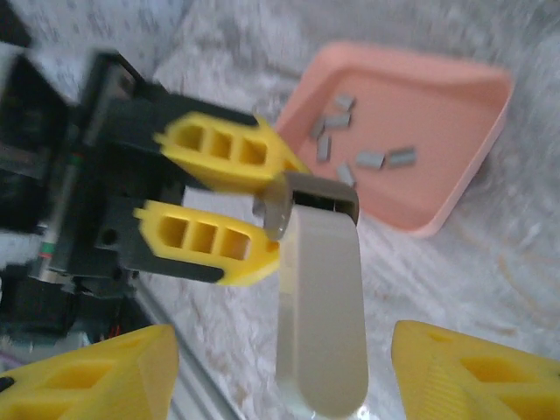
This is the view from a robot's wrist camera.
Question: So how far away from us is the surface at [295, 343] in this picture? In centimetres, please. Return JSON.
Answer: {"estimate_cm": 9.0}

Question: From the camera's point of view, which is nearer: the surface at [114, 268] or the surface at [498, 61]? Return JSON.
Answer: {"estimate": "surface at [114, 268]"}

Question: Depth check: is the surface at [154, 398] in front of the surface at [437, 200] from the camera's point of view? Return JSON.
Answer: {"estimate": true}

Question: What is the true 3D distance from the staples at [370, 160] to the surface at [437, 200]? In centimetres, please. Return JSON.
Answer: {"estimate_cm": 6.9}

